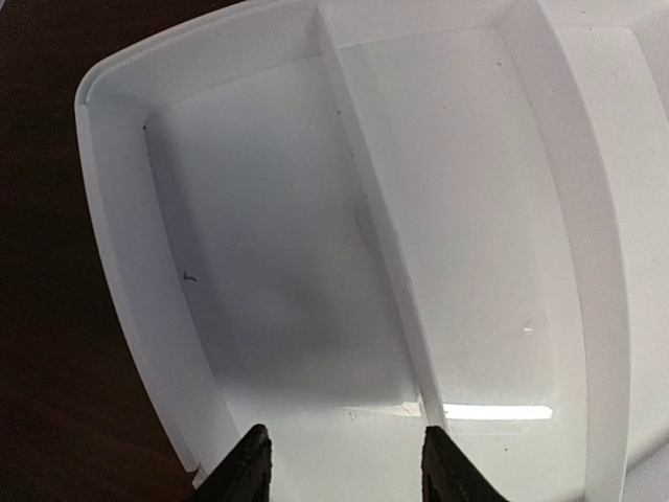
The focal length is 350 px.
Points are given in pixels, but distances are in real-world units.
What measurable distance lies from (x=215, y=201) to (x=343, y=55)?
0.244 ft

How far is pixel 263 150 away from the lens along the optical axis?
0.403 feet

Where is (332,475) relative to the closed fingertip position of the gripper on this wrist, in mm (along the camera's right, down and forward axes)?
(-6, 39, 39)

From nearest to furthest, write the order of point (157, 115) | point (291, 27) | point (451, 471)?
point (451, 471), point (291, 27), point (157, 115)

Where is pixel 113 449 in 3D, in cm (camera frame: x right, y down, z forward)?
(-11.5, 9.3, 13.2)

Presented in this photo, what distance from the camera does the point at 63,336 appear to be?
0.418 ft

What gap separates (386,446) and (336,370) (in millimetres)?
41

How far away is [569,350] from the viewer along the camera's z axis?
132 millimetres

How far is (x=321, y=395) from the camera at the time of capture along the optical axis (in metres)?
0.129

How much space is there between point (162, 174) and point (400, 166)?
9.2 cm

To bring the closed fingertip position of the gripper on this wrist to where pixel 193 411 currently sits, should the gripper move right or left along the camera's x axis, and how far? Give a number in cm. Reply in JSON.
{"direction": "left", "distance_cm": 5.1}

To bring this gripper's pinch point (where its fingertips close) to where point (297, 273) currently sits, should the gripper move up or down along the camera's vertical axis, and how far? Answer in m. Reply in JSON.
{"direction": "up", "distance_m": 0.049}

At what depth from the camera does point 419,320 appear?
128 millimetres

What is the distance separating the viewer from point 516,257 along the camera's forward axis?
5.05 inches

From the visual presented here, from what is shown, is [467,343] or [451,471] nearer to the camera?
[451,471]

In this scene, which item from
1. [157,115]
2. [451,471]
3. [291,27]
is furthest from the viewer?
[157,115]

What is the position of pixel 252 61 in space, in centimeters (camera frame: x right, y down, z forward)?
(-3.3, -7.3, 11.2)

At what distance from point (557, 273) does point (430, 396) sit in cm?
7.4

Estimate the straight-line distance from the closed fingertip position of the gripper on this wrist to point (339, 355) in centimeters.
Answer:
4.0

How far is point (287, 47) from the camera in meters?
0.110

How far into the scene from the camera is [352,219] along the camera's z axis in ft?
0.411

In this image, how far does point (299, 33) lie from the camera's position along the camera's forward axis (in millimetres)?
104

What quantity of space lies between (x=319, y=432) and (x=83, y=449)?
13.1 cm

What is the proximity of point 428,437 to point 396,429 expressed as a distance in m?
0.049

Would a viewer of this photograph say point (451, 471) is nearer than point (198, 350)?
Yes

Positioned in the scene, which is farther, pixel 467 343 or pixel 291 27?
pixel 467 343

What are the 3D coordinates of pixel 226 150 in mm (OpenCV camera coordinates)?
(-44, -42, 122)
